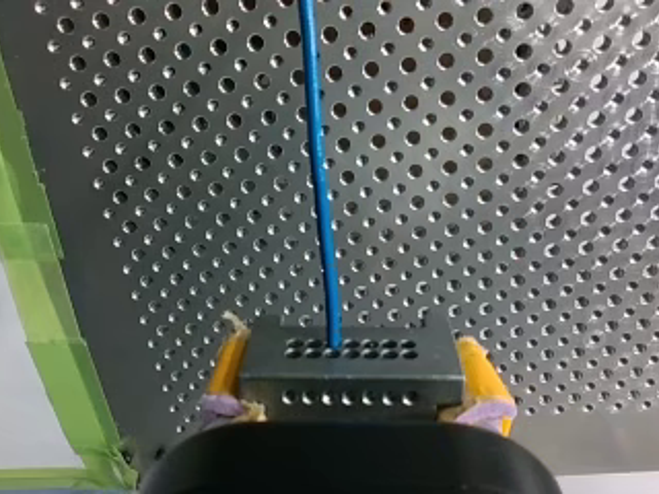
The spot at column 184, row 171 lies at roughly 37 centimetres from the camera.
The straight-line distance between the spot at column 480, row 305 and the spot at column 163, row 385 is 23 centimetres.
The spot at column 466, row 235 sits 38 centimetres from the camera.
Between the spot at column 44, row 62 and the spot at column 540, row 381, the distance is 37 centimetres.
